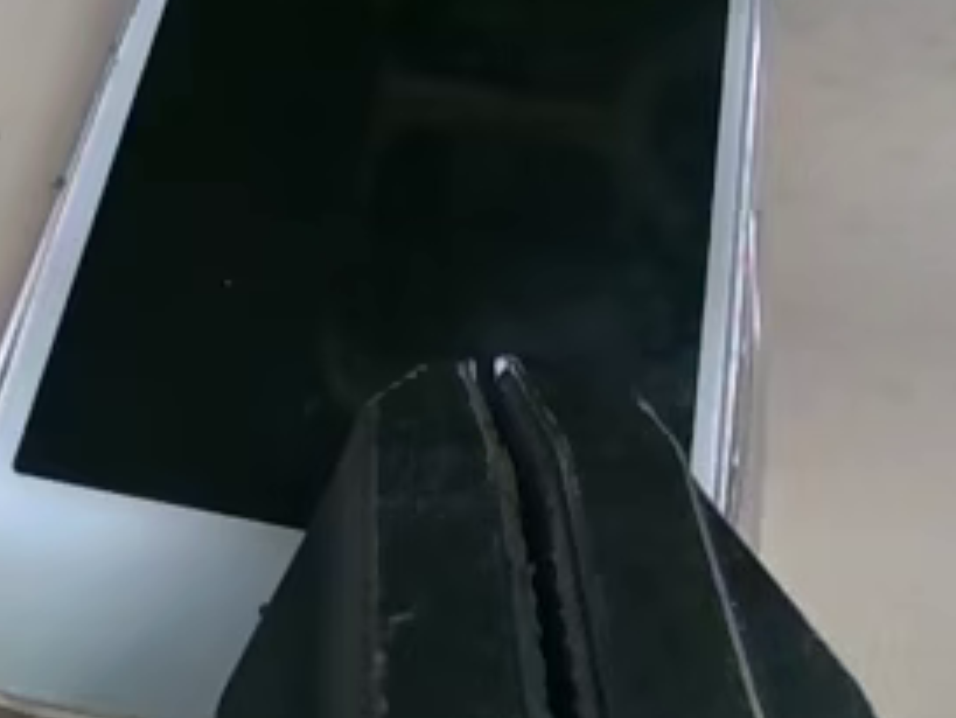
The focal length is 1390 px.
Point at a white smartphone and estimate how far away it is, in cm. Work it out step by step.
Position in the image: (425, 103)
Endpoints: (100, 99), (745, 325)
Size in pixels = √((745 − 100)² + (325 − 99)²) = 683 px
True size ≈ 5.7 cm
Distance from the camera = focal length × true size ÷ size in pixels = 1390 × 5.7 ÷ 683 = 11.6 cm
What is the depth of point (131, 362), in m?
0.11
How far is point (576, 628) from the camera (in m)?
0.07
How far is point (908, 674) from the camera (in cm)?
9.8
